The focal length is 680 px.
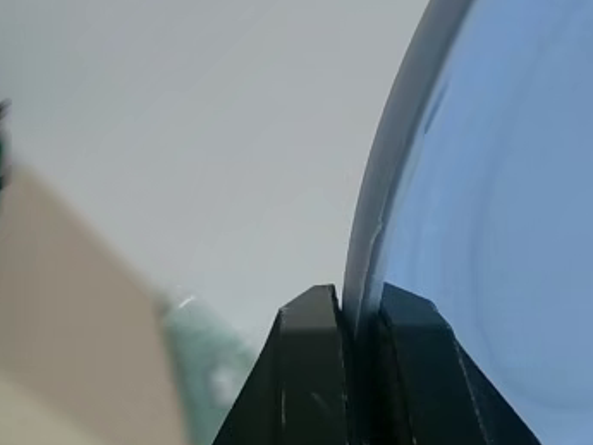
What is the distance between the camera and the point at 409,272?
0.366 feet

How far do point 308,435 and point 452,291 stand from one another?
62 millimetres

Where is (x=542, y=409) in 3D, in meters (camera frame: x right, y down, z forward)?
(0.056, 0.043, 0.151)

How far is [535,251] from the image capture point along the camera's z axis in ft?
0.419

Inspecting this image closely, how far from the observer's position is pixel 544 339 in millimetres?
142

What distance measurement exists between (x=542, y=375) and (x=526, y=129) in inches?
2.39

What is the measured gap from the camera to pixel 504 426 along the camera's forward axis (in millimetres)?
67

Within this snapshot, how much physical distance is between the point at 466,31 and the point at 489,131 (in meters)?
0.035

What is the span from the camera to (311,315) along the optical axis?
0.081 m

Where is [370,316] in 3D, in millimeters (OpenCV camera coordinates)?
(9, 12, 83)

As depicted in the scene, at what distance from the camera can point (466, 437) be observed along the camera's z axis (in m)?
0.064

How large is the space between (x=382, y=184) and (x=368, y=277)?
11 millimetres

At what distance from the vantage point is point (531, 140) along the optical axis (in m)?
0.116

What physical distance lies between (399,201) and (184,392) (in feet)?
1.805

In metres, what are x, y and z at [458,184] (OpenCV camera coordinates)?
(0.027, -0.006, 0.112)

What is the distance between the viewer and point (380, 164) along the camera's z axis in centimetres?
8.3

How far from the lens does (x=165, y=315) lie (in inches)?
25.64
